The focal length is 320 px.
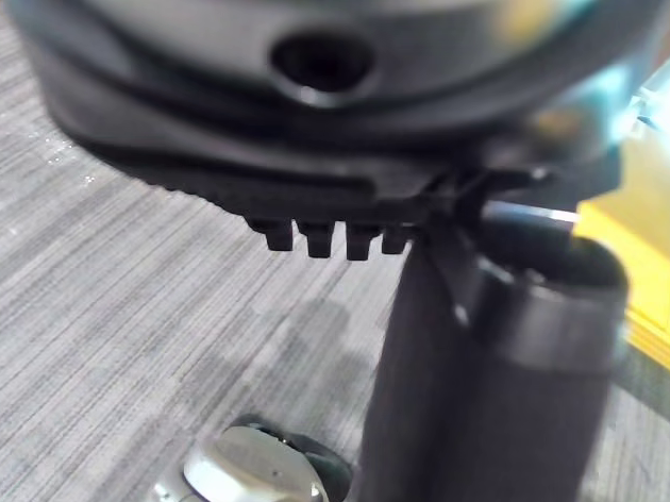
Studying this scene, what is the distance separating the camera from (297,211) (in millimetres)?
71

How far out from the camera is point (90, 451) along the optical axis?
0.442 m

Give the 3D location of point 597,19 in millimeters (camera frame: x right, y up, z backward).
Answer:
(32, 28, -38)

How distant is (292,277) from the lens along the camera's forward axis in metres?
0.567

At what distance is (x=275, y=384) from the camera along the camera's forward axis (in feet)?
1.623

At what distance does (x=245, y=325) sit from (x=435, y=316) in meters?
0.510

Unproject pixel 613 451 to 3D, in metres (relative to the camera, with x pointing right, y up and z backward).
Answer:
(0.495, -0.357, -0.516)

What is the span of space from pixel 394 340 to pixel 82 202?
0.690 metres

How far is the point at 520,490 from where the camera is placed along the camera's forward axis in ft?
0.162

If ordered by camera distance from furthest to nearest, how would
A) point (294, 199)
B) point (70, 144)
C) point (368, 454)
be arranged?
point (70, 144) > point (368, 454) > point (294, 199)

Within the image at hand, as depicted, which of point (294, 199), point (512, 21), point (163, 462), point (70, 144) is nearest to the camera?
point (512, 21)

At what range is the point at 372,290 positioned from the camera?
0.574 m

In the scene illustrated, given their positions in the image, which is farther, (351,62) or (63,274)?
(63,274)

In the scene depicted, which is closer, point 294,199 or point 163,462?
point 294,199

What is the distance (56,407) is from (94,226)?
0.948 ft

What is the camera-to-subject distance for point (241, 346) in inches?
20.18

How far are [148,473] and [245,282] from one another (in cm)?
30.2

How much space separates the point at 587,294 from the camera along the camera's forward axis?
0.143 feet

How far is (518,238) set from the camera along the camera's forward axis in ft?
0.169

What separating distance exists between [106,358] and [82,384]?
4.5cm

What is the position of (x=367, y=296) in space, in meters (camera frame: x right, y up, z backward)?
(0.059, -0.083, -0.568)

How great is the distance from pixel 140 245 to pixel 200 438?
33.0cm
